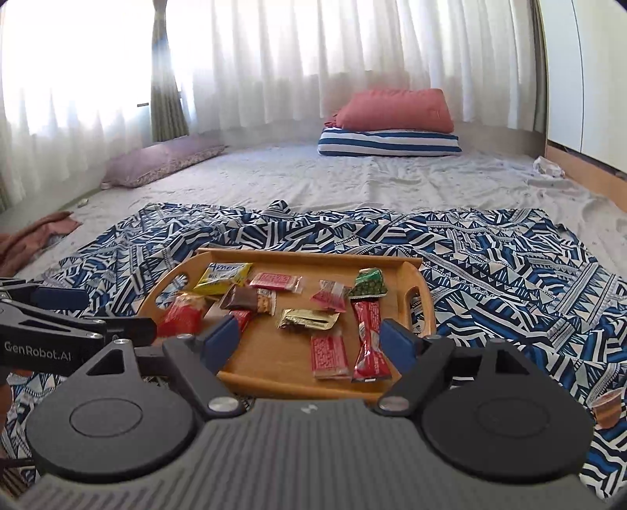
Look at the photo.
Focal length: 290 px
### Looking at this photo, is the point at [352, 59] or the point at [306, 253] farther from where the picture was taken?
the point at [352, 59]

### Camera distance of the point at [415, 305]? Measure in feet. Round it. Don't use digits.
one foot

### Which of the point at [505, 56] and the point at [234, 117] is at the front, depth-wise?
the point at [505, 56]

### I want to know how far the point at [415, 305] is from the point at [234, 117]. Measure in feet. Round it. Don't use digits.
five feet

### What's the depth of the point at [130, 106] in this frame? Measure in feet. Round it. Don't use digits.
four feet

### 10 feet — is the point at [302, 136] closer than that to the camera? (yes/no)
yes

